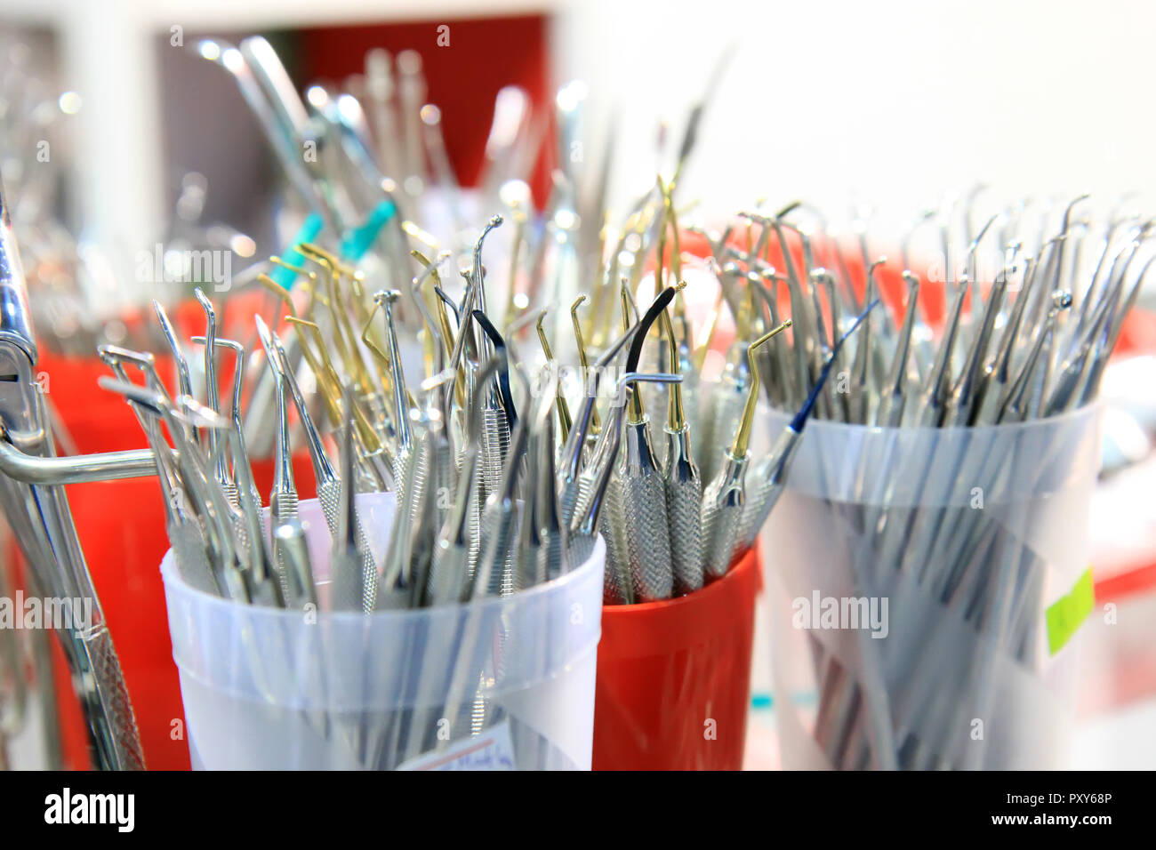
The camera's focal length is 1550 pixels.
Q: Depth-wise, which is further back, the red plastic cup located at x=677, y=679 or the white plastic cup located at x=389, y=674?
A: That's the red plastic cup.
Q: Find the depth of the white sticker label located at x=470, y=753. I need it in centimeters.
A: Close to 27.3 cm.
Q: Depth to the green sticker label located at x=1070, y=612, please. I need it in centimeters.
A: The depth is 35.9 cm.
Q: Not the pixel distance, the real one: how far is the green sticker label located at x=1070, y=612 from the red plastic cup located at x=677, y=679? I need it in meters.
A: I'd say 0.105 m.
